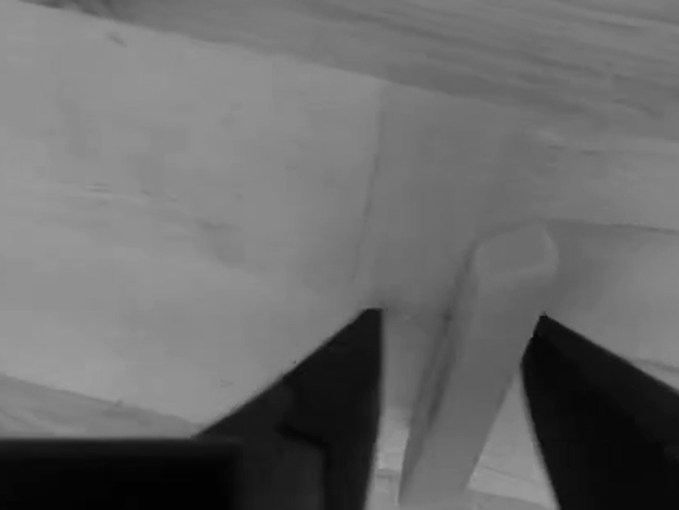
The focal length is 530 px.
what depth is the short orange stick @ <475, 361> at 3.6 inches
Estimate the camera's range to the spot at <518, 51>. 3.4 inches
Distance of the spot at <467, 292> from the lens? 3.7 inches
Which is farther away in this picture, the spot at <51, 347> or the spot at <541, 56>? The spot at <51, 347>
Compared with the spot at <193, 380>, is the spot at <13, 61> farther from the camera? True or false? False
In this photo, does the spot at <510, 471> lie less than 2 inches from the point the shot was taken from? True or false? False
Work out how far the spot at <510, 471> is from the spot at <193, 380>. 3.0 inches
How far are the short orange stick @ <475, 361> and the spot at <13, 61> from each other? 4.1 inches
